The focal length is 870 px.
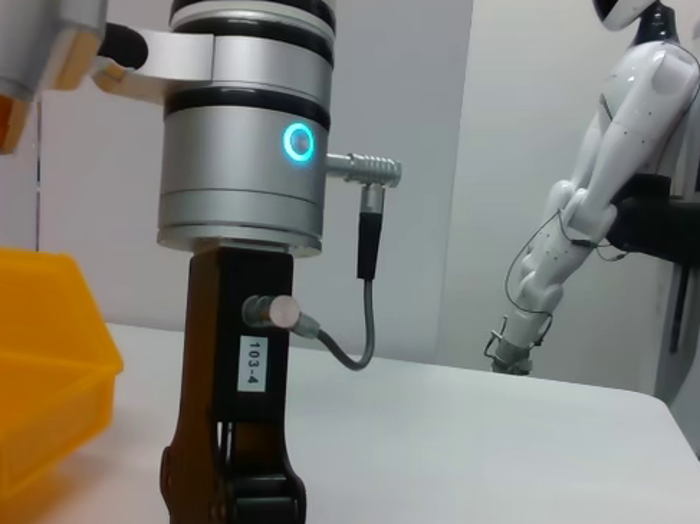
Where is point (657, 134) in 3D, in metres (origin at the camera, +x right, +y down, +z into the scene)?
(0.635, -0.264, 1.854)

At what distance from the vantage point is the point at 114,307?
0.865 meters

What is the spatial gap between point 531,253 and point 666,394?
0.443 m

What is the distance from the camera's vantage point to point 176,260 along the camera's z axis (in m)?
0.847

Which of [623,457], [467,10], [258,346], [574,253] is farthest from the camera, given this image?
[574,253]

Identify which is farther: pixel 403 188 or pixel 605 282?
pixel 605 282

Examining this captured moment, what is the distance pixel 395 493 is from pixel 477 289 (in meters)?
1.948

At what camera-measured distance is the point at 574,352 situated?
7.988ft

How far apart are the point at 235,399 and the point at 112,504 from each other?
22.1 centimetres

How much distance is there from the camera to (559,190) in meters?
2.151

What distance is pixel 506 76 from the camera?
2.308m

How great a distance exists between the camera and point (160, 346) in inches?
30.75

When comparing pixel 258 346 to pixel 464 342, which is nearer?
pixel 258 346

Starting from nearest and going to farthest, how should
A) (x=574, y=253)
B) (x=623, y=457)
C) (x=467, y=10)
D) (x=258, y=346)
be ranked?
(x=258, y=346)
(x=623, y=457)
(x=467, y=10)
(x=574, y=253)

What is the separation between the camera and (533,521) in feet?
1.593

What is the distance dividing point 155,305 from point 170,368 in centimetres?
15.3

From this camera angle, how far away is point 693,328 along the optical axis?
194.9cm

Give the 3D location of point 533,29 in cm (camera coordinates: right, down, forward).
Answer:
(46.7, -59.3, 227.7)

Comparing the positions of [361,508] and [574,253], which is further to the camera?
[574,253]

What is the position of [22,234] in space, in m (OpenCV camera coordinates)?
(-0.320, -0.027, 0.854)

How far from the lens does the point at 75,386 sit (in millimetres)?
456

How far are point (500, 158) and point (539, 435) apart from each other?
1785 mm

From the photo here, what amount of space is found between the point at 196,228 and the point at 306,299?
54.9 cm
